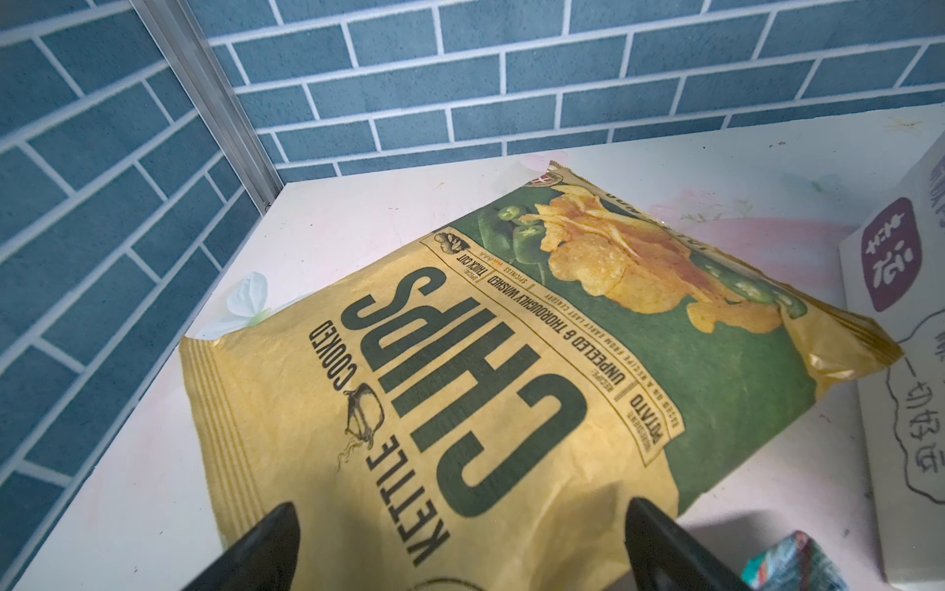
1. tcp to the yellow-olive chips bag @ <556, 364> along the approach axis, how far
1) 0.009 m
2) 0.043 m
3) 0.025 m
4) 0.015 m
2
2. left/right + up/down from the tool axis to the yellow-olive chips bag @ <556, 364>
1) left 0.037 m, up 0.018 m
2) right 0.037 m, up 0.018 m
2
